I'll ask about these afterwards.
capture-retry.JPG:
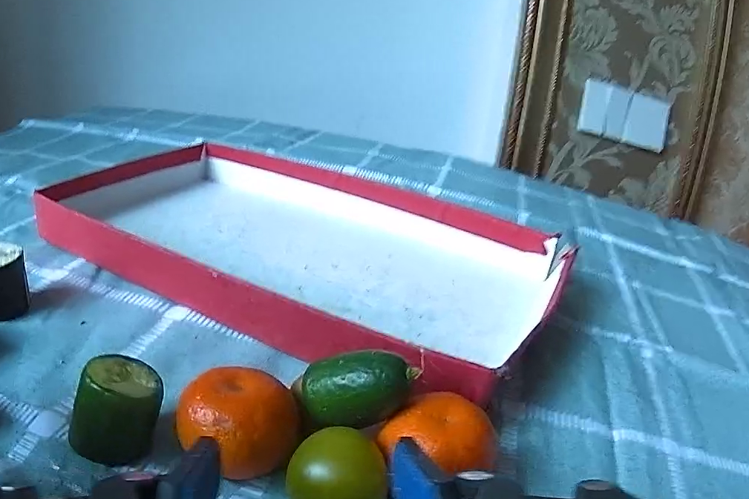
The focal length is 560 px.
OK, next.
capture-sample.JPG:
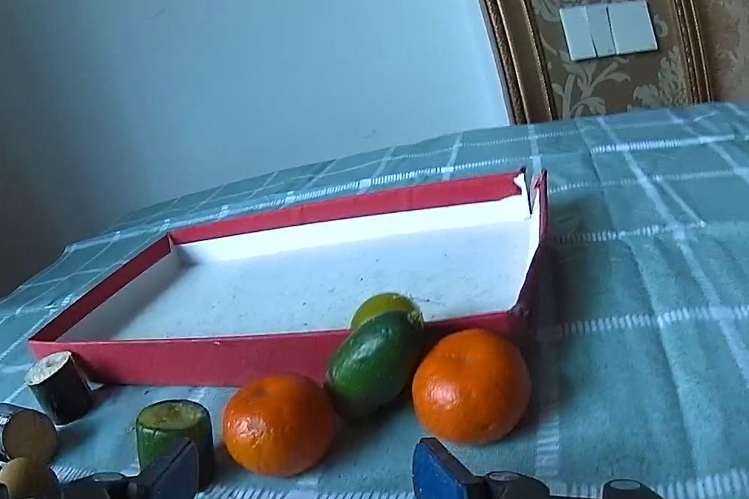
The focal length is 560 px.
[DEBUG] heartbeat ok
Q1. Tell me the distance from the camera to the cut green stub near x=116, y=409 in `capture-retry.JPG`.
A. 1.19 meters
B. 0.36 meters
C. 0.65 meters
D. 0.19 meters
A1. D.

